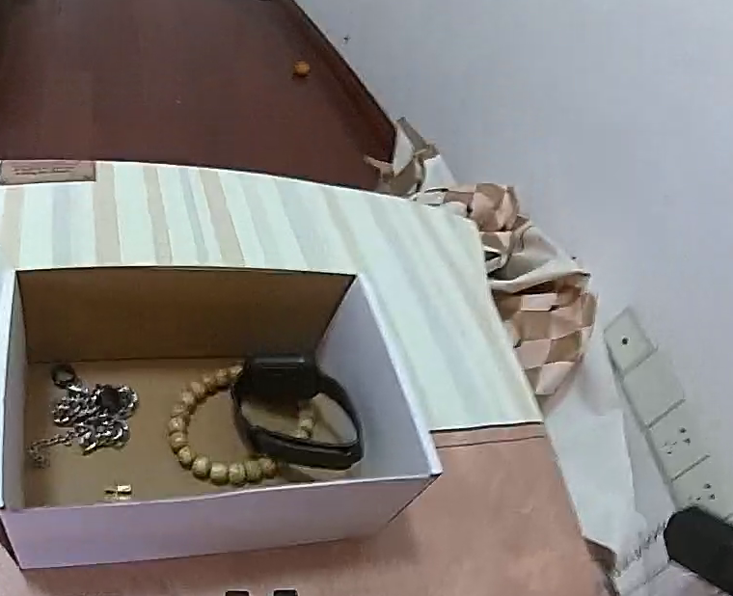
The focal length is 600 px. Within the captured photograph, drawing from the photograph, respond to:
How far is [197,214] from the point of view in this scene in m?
0.414

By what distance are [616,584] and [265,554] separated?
588 mm

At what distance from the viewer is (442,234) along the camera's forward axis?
51.6 centimetres

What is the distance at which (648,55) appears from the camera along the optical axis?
32.52 inches

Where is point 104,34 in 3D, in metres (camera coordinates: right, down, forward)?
(-0.750, -0.880, 1.612)

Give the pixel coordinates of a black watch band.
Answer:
(300, 415)

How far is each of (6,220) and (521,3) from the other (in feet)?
3.523

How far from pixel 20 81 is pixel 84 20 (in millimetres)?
520

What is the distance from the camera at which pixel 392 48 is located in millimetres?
1532

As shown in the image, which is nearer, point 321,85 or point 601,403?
point 601,403

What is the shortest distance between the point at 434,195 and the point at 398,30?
2.605 feet

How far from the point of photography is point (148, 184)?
0.419 m

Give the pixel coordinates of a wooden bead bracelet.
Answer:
[203, 433]

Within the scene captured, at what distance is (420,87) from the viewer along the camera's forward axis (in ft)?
4.648

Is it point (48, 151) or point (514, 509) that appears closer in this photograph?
point (514, 509)

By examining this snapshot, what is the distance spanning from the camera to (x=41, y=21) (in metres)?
1.592

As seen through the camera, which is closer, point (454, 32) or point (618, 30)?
point (618, 30)

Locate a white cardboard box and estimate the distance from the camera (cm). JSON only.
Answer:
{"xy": [211, 517], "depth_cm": 21.1}

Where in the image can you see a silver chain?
[91, 415]

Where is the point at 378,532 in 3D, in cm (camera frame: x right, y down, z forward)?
(0.8, 12.1, 29.2)

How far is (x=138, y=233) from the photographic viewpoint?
379mm
